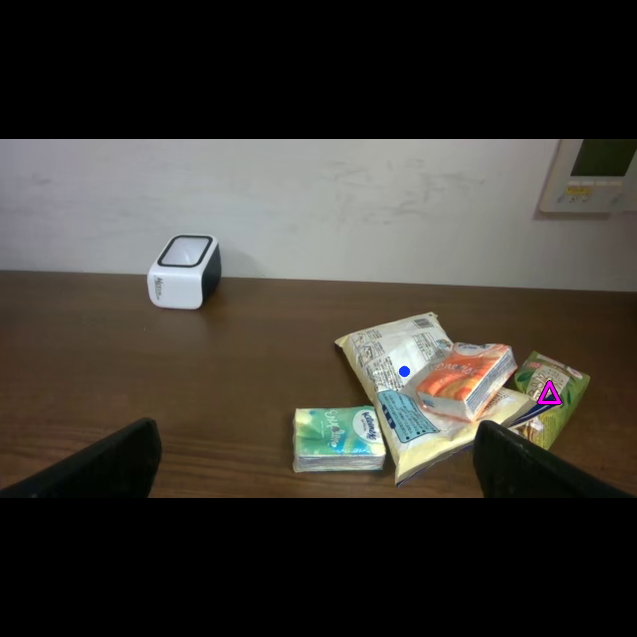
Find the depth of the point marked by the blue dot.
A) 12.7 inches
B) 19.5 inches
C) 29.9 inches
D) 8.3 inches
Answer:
A
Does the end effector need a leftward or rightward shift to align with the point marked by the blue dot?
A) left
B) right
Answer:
B
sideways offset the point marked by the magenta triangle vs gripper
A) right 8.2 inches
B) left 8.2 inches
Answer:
A
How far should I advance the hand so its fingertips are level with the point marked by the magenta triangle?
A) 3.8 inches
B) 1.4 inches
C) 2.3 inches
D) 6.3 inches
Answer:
D
